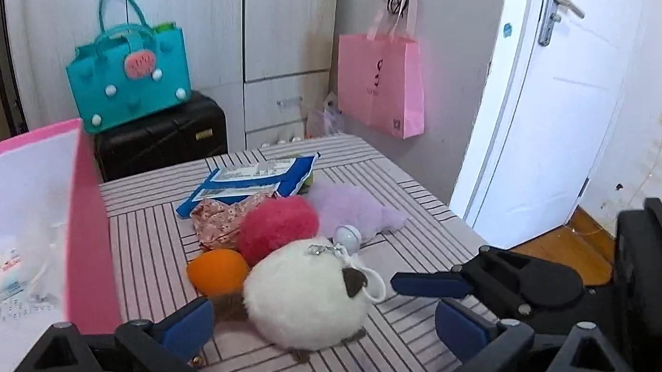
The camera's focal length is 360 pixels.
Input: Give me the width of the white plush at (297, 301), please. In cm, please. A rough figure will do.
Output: 6 cm
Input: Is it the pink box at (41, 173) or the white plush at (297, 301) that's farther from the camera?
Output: the pink box
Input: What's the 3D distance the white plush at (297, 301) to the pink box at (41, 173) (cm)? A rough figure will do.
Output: 28 cm
